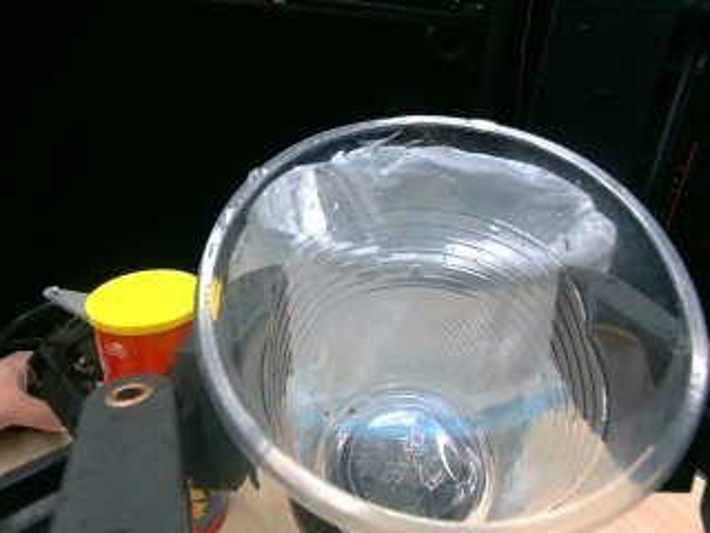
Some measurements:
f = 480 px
Input: Say which is more distant from the camera: point <597, 89> or point <180, 214>. Format: JSON
Output: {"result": "point <597, 89>"}
Input: Say which is more distant from the camera: point <218, 109> or point <640, 129>. Format: JSON
Output: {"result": "point <640, 129>"}
Input: Say which is more distant from the camera: point <72, 267> or point <691, 169>. Format: JSON
Output: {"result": "point <691, 169>"}
Input: What's the range from the camera to point <424, 307> (feet)? Format: JSON
Output: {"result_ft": 0.5}
Input: What is the true 3D distance from point <424, 307> to point <640, 129> (feet)? Format: JSON
Output: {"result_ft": 5.5}
Input: Work out how far point <218, 109> is from point <597, 89>. In feet, please. Format: JSON
Output: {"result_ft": 3.9}
